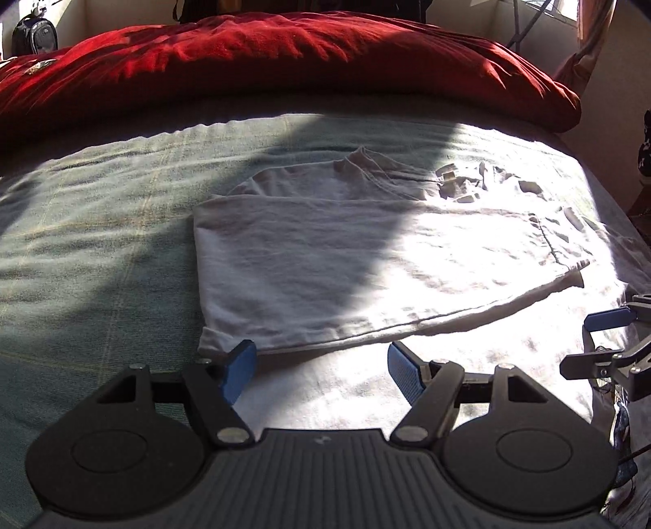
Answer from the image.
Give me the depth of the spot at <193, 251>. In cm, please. Roughly 23.5 centimeters.
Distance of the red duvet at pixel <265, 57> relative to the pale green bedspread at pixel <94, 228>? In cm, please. Roughly 35.8 centimeters.
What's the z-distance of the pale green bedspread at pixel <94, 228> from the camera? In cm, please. Roughly 24.2 centimeters.
